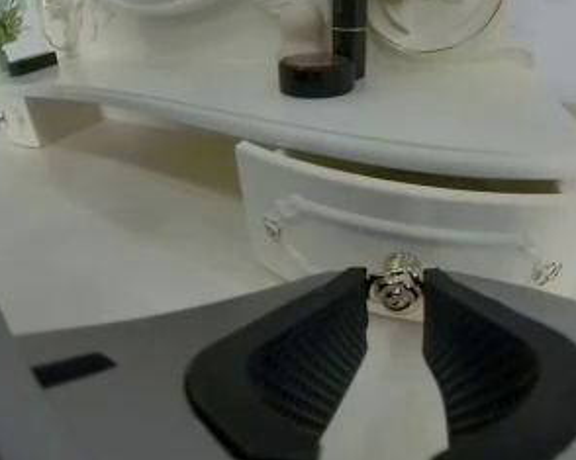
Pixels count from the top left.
1. Along the viewing direction, how far away is point (145, 110)? Measure in cm.
19.4
2. Compare the small metal knob with point (384, 77): which one is closer to the camera?
small metal knob
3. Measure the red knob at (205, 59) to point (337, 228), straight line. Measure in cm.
Not in the image.
